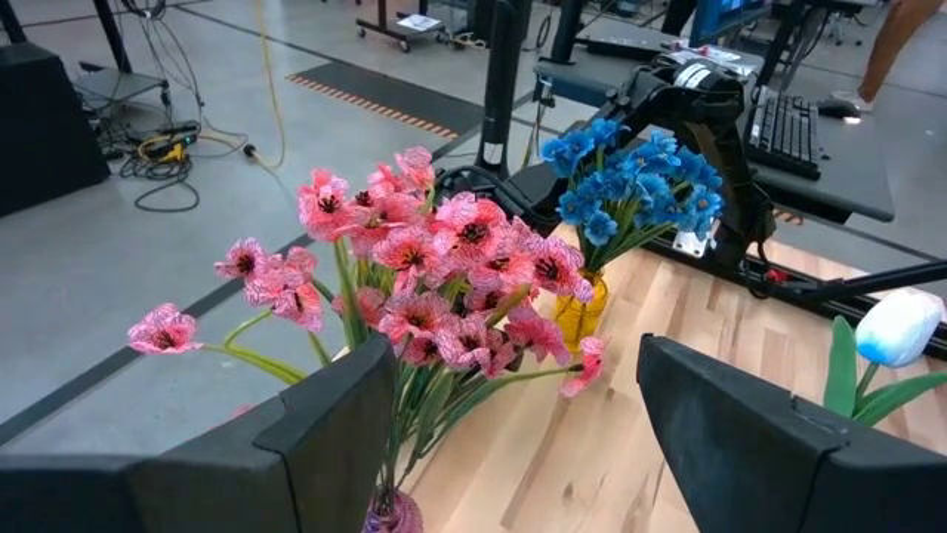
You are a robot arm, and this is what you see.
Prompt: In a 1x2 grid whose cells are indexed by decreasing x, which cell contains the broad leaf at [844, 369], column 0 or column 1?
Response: column 0

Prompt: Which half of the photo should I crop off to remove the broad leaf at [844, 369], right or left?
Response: right

